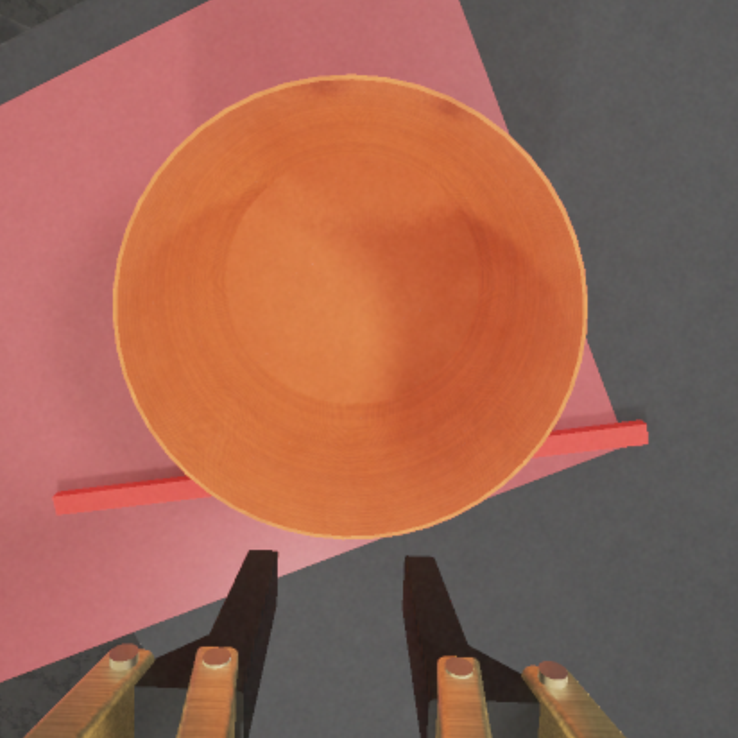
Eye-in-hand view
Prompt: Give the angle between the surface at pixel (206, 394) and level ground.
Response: 79 deg

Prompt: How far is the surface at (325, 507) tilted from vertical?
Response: 2 deg

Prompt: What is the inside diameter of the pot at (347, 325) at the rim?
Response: 149 millimetres

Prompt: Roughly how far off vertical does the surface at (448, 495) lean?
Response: 1 deg

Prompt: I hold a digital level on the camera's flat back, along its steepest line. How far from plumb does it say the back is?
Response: 73 deg

